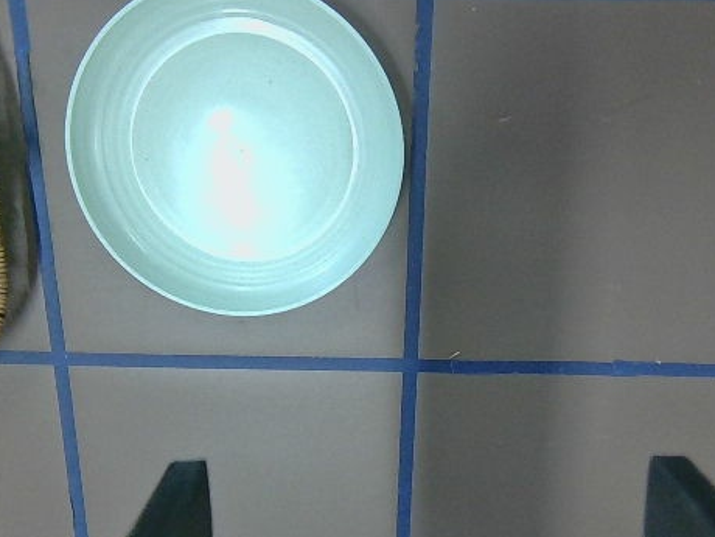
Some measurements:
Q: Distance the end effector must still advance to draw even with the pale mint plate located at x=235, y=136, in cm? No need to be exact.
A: 30
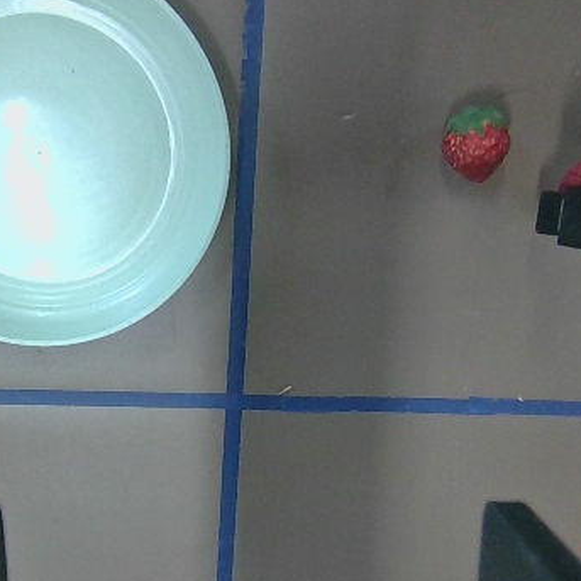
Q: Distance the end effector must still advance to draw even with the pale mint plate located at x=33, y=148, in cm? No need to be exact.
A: 27
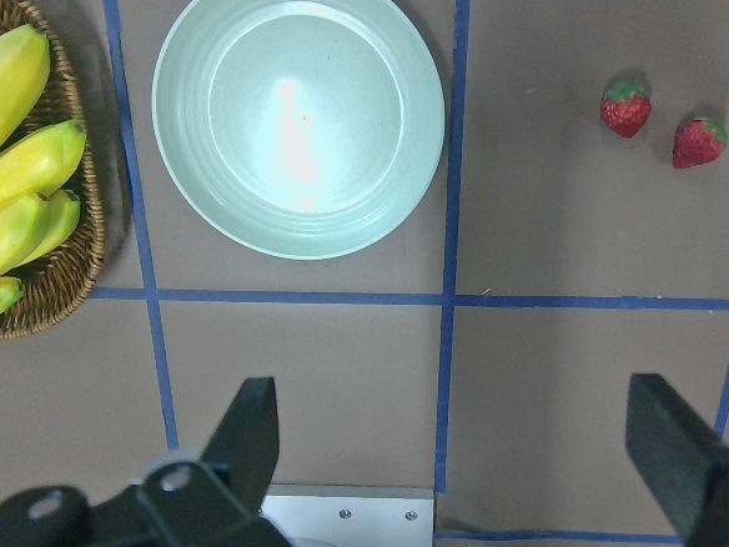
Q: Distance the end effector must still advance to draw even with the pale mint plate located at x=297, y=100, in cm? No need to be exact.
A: 27
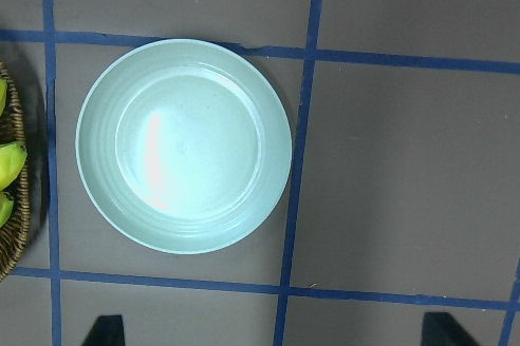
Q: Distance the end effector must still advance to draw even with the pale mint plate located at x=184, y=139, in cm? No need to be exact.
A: 32
